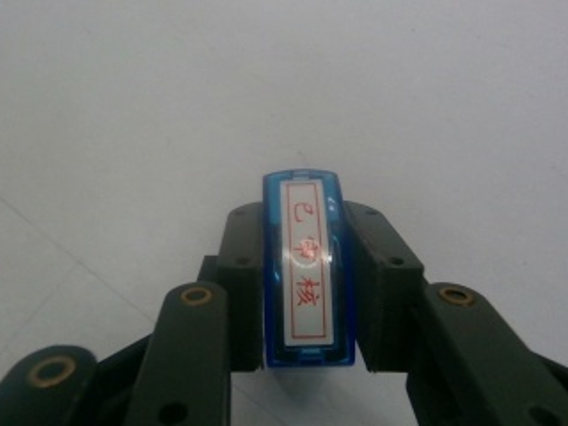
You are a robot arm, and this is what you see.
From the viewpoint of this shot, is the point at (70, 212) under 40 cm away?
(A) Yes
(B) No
A
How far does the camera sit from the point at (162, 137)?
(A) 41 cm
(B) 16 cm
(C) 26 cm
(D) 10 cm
B
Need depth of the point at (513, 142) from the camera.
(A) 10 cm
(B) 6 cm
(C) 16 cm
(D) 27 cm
C
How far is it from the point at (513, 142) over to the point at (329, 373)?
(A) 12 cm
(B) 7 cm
A
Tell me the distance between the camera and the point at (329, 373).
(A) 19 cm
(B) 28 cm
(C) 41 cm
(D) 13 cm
D
